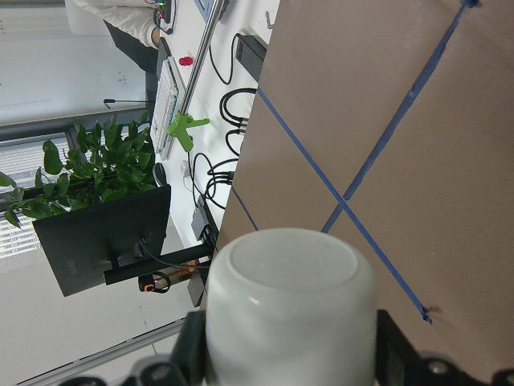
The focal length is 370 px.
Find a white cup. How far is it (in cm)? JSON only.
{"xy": [291, 297], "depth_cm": 10.6}
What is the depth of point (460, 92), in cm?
31.0
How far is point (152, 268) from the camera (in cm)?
108.4
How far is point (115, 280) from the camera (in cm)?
104.3
